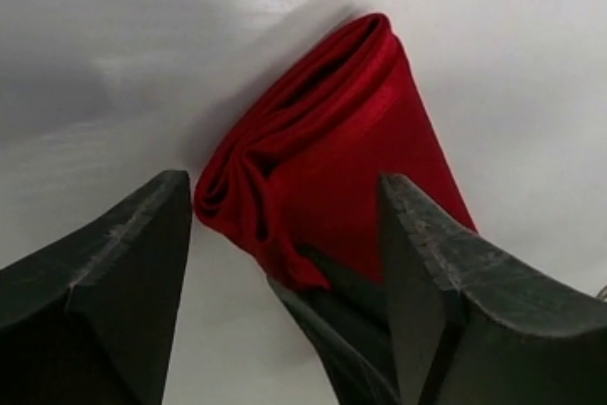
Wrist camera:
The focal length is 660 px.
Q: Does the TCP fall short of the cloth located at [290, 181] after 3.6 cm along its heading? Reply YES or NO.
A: NO.
